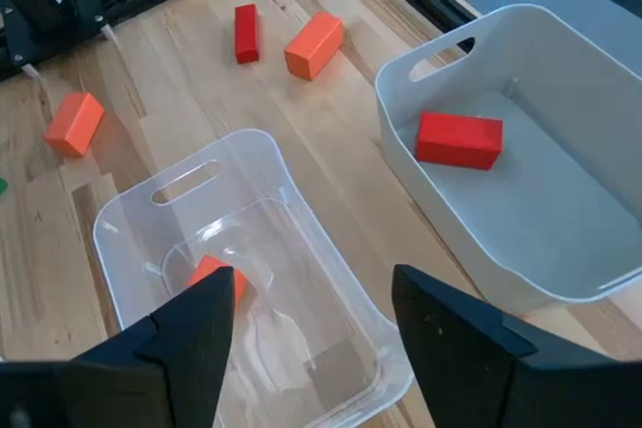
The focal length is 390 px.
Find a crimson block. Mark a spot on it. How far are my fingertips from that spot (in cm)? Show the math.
Where the fingertips would meet: pixel (319, 281), depth ≈ 10.9 cm
Crimson block: pixel (460, 136), depth ≈ 29.5 cm
Forward = object depth − fingertip depth = 29.5 − 10.9 = 18.6 cm
Right of the fingertips ≈ 12.7 cm
Down from the fingertips ≈ -7.9 cm
Total distance = √(forward² + right² + down²) = √(18.6² + 12.7² + (-7.9)²) = 23.9 cm
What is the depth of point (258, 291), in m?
0.305
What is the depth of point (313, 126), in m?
0.366
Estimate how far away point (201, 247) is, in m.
0.330
